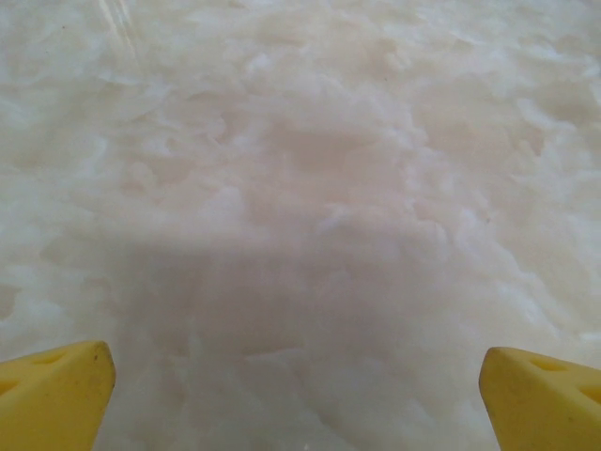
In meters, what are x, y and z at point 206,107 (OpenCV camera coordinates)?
(-0.046, -0.063, 0.192)

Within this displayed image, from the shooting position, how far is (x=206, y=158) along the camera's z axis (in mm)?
178

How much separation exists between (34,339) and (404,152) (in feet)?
0.59

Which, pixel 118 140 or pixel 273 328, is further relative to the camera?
pixel 118 140

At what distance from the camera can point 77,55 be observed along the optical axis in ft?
0.67

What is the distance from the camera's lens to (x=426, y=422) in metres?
0.13

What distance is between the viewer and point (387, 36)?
227 mm

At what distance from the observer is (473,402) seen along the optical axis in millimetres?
135

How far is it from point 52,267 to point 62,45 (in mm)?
137

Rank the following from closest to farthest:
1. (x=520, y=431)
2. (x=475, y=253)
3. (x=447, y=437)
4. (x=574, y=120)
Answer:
(x=520, y=431) → (x=447, y=437) → (x=475, y=253) → (x=574, y=120)

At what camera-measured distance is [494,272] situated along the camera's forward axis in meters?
0.16

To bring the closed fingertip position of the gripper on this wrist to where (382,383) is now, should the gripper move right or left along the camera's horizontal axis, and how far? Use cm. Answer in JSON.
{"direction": "right", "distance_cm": 3.2}

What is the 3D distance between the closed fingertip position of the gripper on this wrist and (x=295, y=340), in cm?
4.9

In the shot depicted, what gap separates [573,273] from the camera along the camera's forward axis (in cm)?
16.1

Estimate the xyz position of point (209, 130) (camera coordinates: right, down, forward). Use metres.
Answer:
(-0.042, -0.050, 0.186)

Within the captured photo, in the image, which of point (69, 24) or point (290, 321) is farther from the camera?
point (69, 24)

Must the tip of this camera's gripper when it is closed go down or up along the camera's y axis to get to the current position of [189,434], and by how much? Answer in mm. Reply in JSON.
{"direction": "down", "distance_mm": 36}

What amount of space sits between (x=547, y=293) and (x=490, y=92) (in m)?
0.12

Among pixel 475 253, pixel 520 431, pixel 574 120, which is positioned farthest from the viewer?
pixel 574 120

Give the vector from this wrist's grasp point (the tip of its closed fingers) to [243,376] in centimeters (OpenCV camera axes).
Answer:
(-1.9, 2.0, 4.1)

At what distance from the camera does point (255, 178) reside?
6.86 inches

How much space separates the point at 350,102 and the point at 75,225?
147mm

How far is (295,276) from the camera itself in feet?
0.50

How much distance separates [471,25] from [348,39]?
0.08m

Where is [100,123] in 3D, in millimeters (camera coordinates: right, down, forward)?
(-97, -53, 184)

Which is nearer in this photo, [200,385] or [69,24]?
[200,385]

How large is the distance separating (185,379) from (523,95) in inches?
9.00
